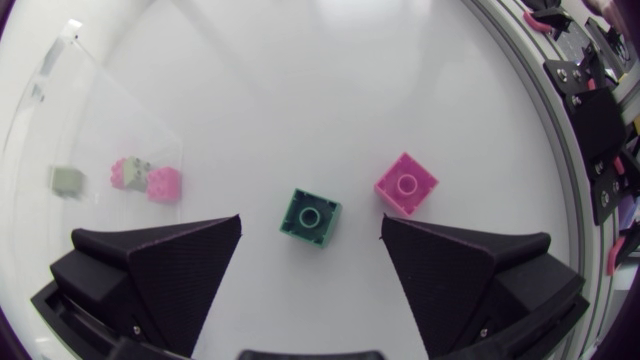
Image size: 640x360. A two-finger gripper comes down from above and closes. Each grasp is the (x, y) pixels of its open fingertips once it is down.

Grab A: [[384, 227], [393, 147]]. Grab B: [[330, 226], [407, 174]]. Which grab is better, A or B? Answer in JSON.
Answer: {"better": "A", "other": "finger_hits_object"}

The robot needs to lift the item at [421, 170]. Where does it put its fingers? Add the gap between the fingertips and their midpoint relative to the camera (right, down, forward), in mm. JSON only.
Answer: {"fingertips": [[377, 217], [426, 161]], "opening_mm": 54, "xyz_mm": [64, 18, 148]}

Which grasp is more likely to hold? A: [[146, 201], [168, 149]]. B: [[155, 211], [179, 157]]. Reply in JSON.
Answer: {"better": "B", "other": "slips"}

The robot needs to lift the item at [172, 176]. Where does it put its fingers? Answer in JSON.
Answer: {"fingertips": [[166, 156], [172, 222]]}

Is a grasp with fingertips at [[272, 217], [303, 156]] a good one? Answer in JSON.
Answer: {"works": false, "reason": "slips"}

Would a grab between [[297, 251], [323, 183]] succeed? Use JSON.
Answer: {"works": true}

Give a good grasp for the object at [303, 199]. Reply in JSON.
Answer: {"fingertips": [[281, 206], [350, 232]]}

